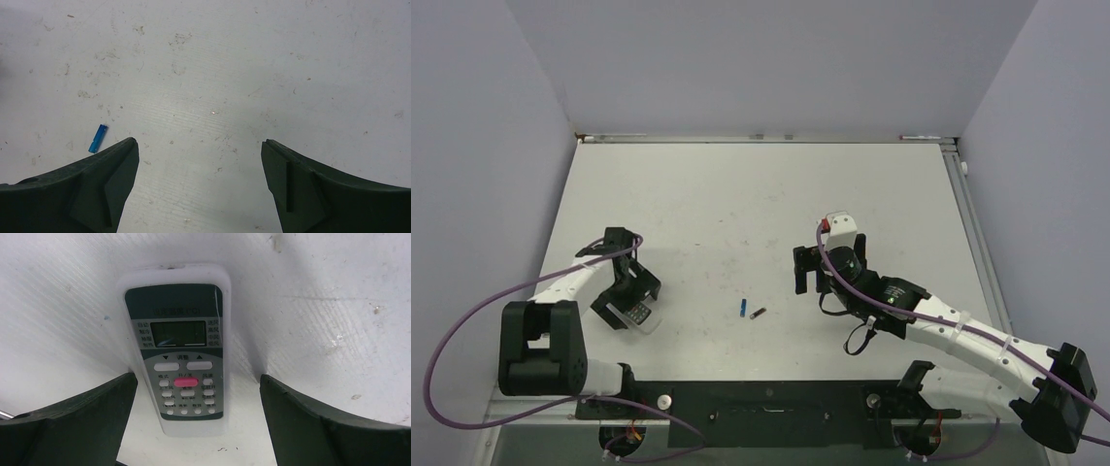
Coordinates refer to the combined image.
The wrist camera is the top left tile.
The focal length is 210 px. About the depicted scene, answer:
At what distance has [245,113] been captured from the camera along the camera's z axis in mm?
304

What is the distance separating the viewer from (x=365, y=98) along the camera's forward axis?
0.974ft

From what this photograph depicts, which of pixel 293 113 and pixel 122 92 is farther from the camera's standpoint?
pixel 122 92

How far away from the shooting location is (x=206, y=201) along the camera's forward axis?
28.7 centimetres

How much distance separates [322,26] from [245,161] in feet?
0.780

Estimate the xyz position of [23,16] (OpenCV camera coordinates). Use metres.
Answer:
(-0.308, -0.169, 0.354)

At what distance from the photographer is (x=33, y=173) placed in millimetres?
308

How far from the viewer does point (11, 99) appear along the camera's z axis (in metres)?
0.330

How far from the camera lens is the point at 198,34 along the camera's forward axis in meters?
0.328

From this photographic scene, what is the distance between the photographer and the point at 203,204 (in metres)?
0.287

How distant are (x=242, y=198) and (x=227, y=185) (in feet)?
0.083

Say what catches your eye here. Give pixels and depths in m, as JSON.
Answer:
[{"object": "blue battery", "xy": [98, 138], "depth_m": 0.303}]

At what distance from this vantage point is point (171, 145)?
0.303 meters

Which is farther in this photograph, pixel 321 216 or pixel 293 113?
pixel 293 113

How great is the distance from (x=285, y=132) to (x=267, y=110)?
41 millimetres

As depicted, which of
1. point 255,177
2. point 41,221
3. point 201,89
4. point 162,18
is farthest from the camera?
point 162,18

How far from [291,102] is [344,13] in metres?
0.166

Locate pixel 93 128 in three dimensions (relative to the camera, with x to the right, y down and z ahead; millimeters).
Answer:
(-166, 18, 314)
